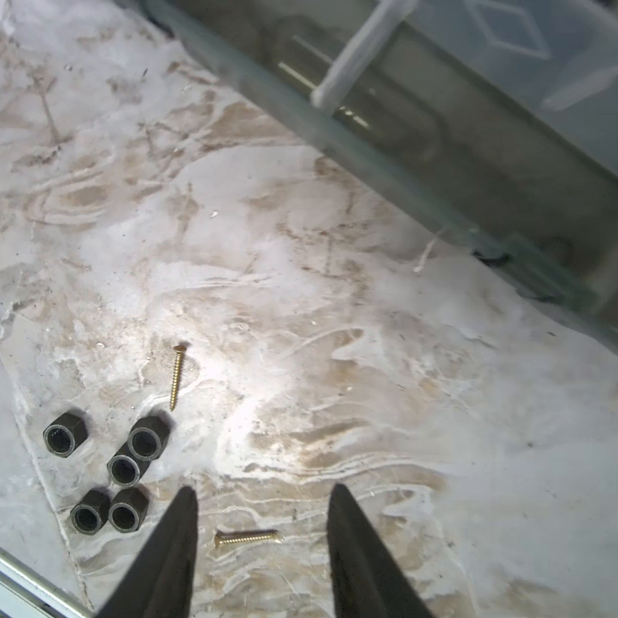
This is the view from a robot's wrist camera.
<question>Is it wrong to say the separate nut @ (66, 432) isn't to the left of the brass screw @ (179, 348)?</question>
<answer>Yes.</answer>
<question>Suppose the brass screw @ (179, 348) gets packed so it sits right over the separate nut @ (66, 432). In the photo, does the brass screw @ (179, 348) move left or right?</question>
<answer>Left.</answer>
